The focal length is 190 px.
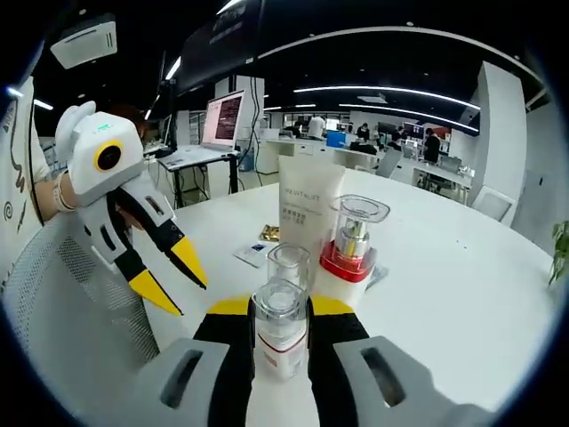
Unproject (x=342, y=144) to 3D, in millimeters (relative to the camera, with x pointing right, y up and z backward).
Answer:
(924, 1048, -2600)

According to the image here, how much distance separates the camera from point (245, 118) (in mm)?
4078

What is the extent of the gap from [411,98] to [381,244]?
5549mm

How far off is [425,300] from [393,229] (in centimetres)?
23.8

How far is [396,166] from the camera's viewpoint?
1848 mm

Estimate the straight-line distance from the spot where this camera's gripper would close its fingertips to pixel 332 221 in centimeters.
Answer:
5.8

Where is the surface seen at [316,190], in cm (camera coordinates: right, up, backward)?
(2.6, 1.7, -13.7)

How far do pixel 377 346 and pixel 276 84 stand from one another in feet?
19.206

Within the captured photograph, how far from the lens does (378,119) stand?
4360 millimetres

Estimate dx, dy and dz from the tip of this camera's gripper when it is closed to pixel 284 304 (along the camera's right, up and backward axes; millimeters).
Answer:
(-9, 2, 26)

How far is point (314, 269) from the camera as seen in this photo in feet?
0.474

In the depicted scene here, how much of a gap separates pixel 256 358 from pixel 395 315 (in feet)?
0.624

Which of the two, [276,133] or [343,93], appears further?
[343,93]

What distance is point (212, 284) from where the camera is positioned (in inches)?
10.16

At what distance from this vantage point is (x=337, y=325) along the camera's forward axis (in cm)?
7.1

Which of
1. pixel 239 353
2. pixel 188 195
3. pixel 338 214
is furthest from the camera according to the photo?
pixel 188 195

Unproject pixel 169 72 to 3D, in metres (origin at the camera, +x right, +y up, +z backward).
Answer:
(-2.273, 2.871, -2.479)

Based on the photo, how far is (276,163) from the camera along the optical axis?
382.6 centimetres

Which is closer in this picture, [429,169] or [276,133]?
[429,169]

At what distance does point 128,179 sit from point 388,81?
5045mm

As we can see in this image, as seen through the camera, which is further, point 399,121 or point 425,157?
point 399,121

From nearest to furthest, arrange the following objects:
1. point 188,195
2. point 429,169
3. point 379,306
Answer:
point 379,306, point 429,169, point 188,195

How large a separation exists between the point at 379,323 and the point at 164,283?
32.3 cm

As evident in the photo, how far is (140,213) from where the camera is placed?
0.457 feet

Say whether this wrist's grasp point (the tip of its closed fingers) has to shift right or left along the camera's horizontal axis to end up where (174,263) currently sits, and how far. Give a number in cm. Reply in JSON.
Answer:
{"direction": "left", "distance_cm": 10.8}

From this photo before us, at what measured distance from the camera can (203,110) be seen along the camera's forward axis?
4.716 meters

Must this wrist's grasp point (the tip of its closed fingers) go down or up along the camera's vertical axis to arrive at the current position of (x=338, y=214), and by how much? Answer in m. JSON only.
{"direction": "up", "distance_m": 0.055}
